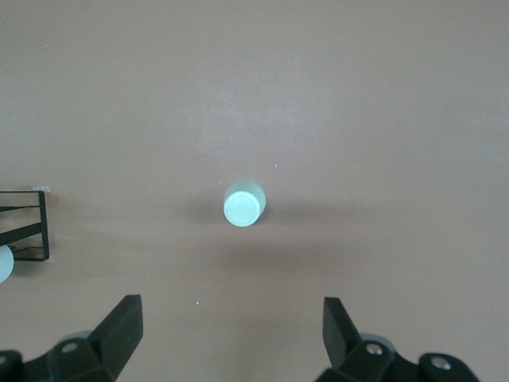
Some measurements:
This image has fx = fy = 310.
Q1. What vertical offset, in the gripper frame, lies between the light blue cup at (244,196) and the gripper's approach axis in inches?
A1. You need 0.6 inches up.

Q2. From the tips of the fingers, how far forward along the approach axis is the light blue cup at (244,196) in inches?
A2. About 12.3 inches, forward only.

